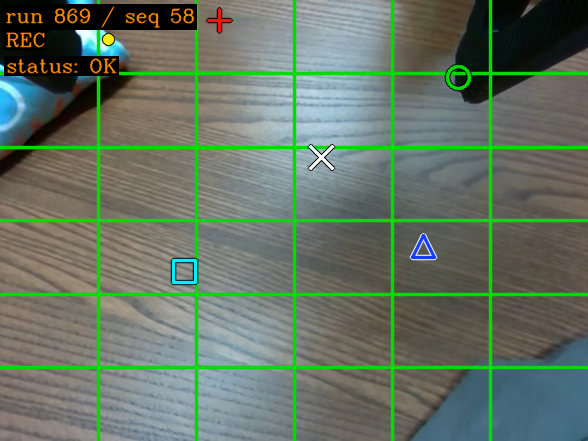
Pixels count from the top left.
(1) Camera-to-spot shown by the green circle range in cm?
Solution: 10.0cm
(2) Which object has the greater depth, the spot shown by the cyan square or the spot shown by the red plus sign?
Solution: The spot shown by the red plus sign
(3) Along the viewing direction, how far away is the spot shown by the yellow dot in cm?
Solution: 30.5cm
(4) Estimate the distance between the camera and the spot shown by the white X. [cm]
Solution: 31.1cm
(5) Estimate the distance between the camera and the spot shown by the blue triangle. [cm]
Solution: 28.5cm
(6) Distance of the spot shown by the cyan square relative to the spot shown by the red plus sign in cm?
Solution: 23.5cm
